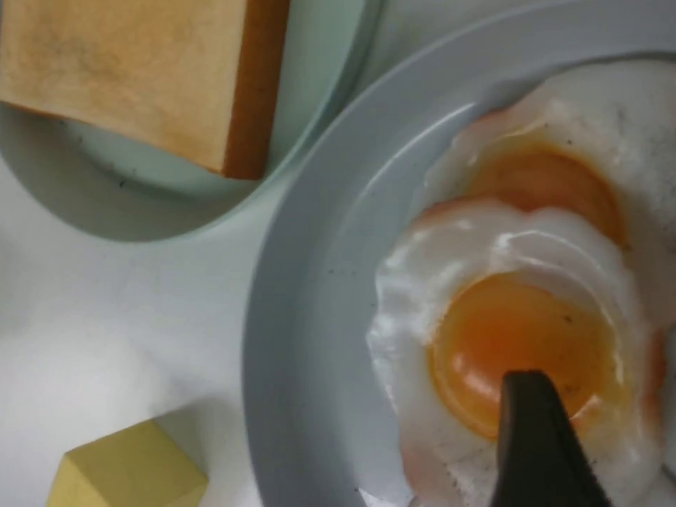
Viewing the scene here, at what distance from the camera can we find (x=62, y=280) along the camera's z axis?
0.263 metres

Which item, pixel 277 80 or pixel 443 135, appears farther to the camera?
pixel 277 80

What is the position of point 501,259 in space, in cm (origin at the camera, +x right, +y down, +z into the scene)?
(3.7, 0.1, 14.1)

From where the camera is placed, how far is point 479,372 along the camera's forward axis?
14.2 cm

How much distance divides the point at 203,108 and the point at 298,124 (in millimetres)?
27

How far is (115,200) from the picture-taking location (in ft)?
0.750

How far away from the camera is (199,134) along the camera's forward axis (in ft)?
0.613

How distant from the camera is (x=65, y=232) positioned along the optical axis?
0.852ft

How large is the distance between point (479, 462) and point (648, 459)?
3.7 cm

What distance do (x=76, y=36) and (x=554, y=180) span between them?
0.158 m

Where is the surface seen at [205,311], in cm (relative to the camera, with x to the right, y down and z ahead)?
(-4.5, 2.0, 22.2)

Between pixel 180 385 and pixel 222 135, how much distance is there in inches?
3.84

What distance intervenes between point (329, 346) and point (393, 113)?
0.231ft

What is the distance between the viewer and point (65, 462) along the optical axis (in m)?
0.212

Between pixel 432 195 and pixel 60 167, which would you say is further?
pixel 60 167

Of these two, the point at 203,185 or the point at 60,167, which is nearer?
the point at 203,185

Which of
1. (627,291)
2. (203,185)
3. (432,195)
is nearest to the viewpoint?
(627,291)

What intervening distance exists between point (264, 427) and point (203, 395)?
44 mm

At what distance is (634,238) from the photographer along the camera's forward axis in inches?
5.32

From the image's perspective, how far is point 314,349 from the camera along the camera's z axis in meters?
0.190

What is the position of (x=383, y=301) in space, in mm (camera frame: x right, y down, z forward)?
(12, 12, 161)

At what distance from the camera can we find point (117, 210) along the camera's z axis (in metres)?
0.225

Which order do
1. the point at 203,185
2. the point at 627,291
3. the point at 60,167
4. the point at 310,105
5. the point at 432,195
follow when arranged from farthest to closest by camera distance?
the point at 60,167 > the point at 203,185 > the point at 310,105 > the point at 432,195 > the point at 627,291
